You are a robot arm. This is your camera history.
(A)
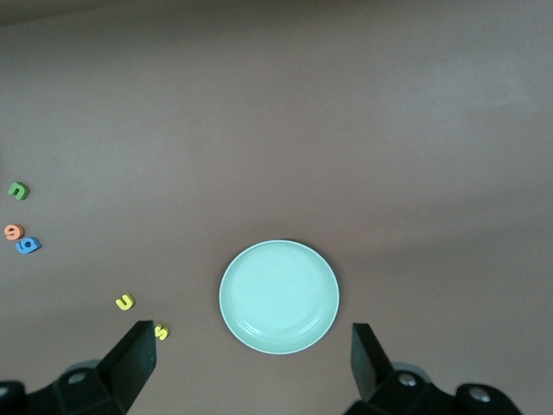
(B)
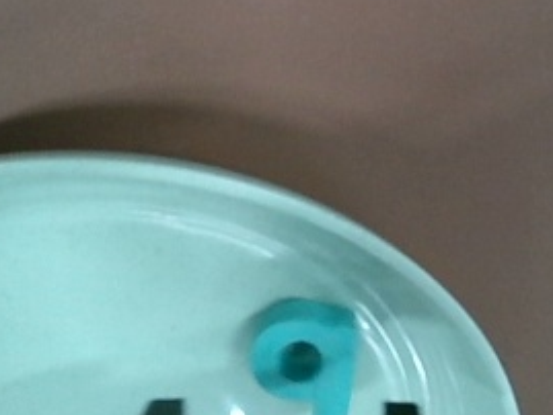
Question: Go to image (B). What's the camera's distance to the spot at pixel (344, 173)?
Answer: 17.2 centimeters

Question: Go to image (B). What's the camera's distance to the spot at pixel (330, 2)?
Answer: 15.4 centimeters

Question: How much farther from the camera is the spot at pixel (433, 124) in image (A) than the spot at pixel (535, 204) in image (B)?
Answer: 35.7 centimeters

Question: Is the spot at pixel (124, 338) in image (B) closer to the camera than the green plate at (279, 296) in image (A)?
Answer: yes

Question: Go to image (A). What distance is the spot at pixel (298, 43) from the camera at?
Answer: 52.3 centimeters

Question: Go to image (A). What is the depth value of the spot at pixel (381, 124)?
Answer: 53.7 centimeters

